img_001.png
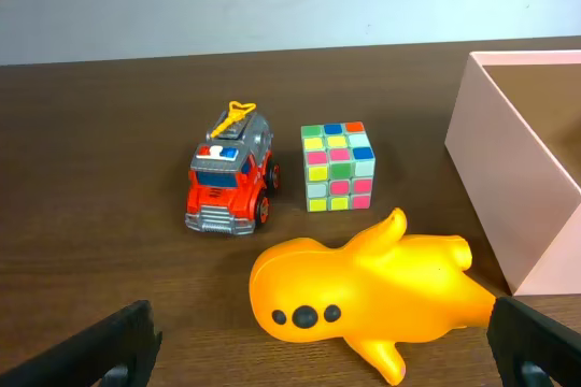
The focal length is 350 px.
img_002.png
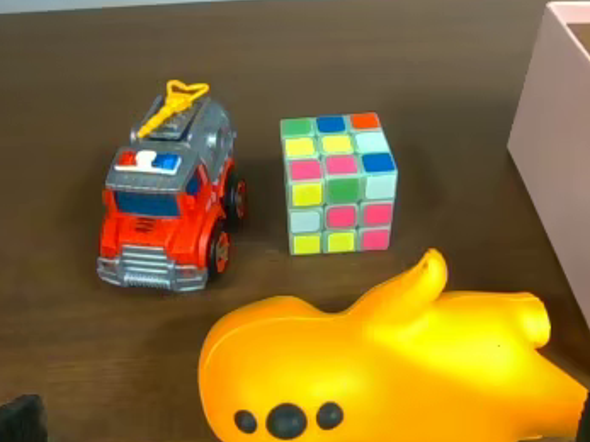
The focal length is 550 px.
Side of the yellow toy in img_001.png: right.
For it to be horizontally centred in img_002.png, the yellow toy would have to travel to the left.
